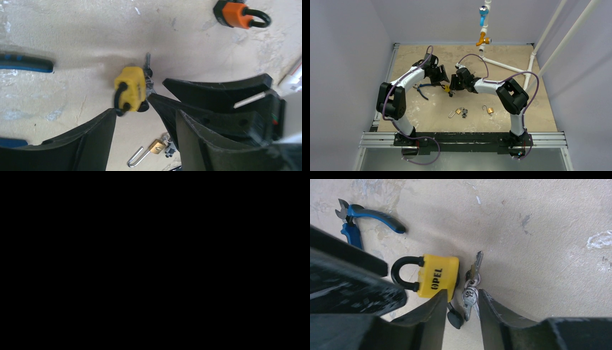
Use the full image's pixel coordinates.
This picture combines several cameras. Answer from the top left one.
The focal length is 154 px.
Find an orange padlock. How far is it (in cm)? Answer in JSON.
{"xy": [237, 13], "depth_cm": 19.4}
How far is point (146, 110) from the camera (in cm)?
23.8
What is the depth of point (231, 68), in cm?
31.5
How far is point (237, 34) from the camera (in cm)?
27.2
